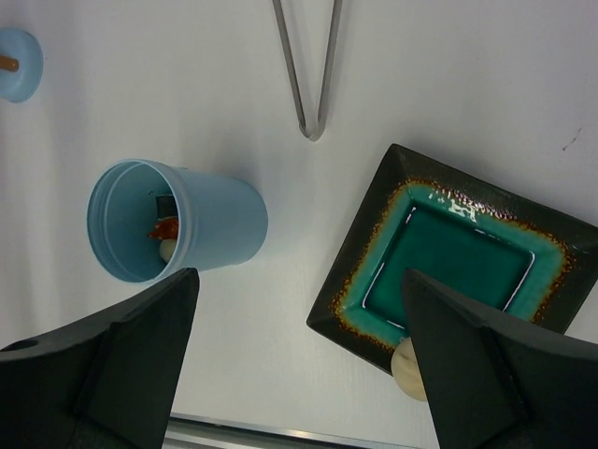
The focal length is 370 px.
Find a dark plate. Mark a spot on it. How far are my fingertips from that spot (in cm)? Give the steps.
Where the fingertips would meet: at (298, 276), depth ≈ 14.9 cm
Dark plate: at (516, 254), depth ≈ 33.2 cm
Forward = object depth - fingertip depth = 33.2 - 14.9 = 18.3 cm
Right of the fingertips ≈ 19.7 cm
Down from the fingertips ≈ 0.5 cm
Total distance = sqrt(forward^2 + right^2 + down^2) = sqrt(18.3^2 + 19.7^2 + 0.5^2) = 26.9 cm
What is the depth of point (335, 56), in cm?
39.7
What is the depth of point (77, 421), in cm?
7.1
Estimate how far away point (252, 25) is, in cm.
43.0
